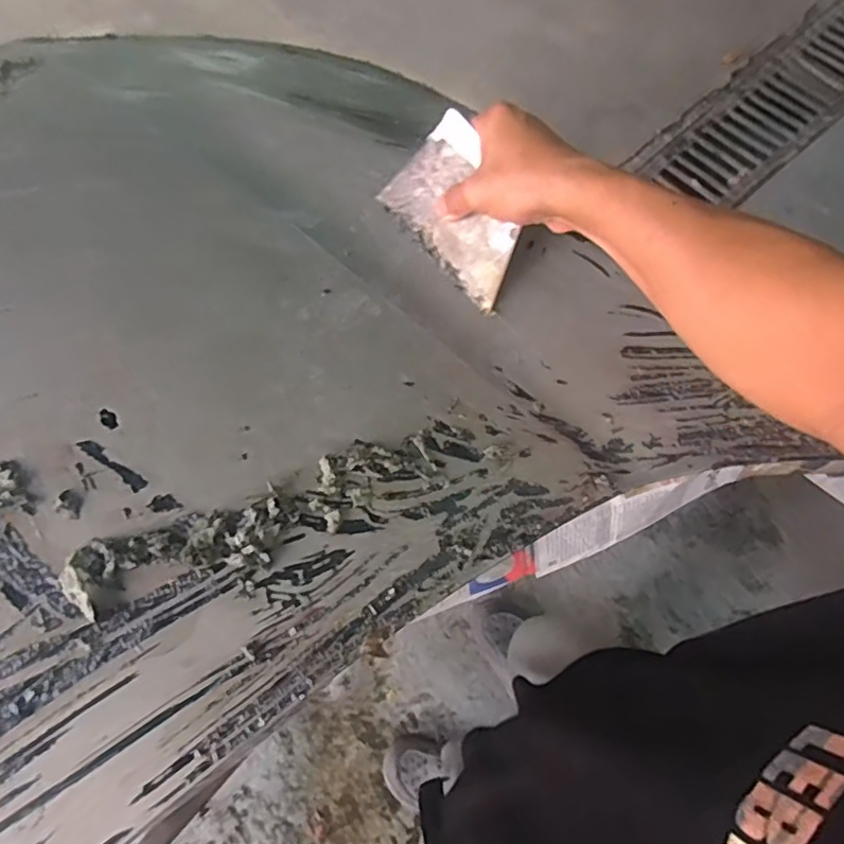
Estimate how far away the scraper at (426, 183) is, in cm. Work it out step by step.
Edge pixels: (381, 190), (492, 310)
True size: about 13.1 cm
Size in pixels = sqrt((492 - 381)^2 + (310 - 190)^2) = 163 px
Focal length: about 610 px
Distance from the camera = focal length * true size / size in pixels = 610 * 13.1 / 163 = 49.0 cm
